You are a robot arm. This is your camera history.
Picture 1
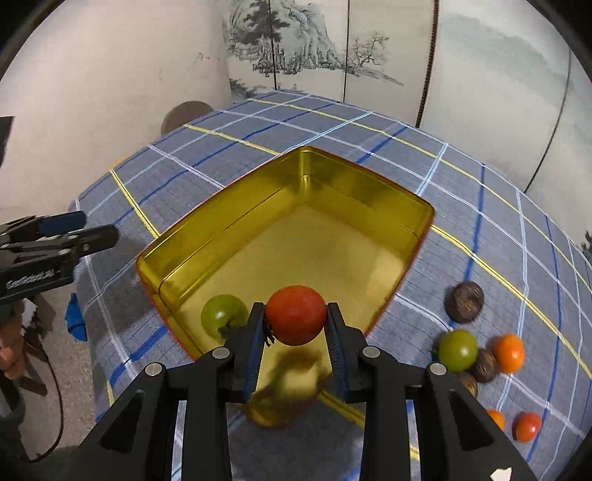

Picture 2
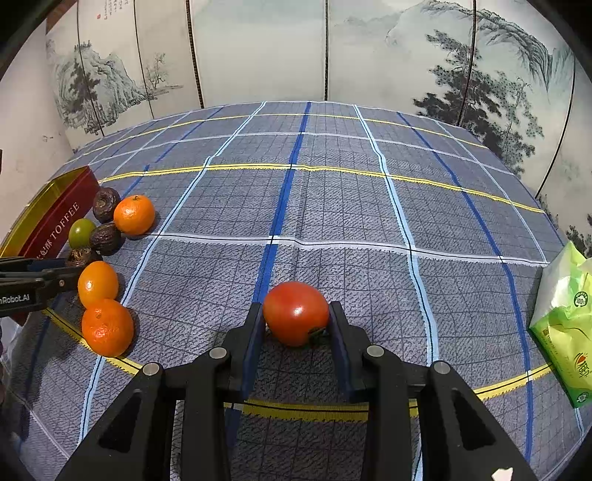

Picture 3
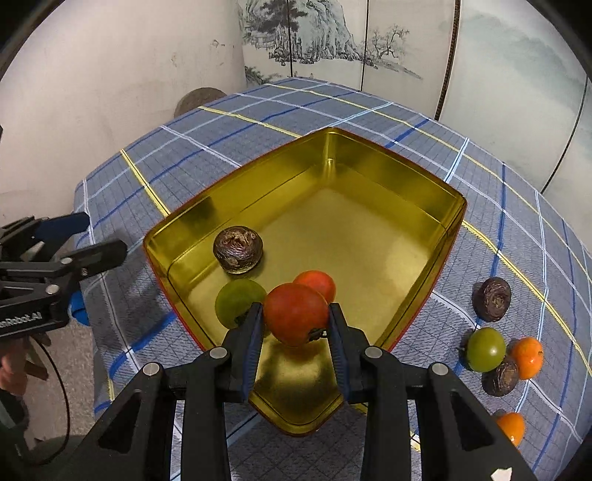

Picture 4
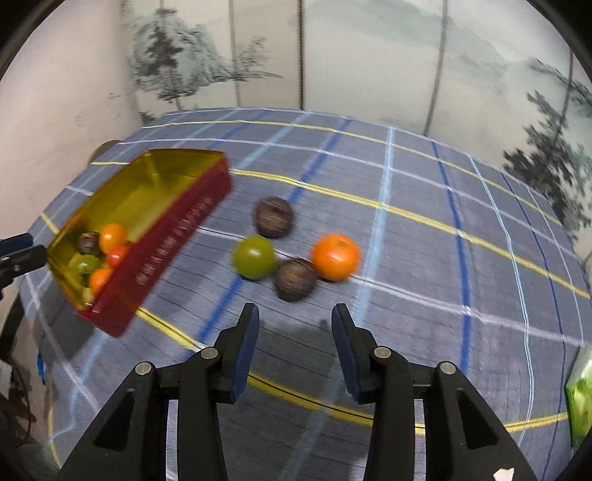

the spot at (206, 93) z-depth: 1.041m
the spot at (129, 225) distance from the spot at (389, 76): 0.855m
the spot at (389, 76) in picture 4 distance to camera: 0.565m
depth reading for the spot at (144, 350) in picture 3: 0.144m
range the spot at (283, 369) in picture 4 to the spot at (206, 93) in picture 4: 1.450m
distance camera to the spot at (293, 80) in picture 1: 1.070m
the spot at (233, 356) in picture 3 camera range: 0.076m
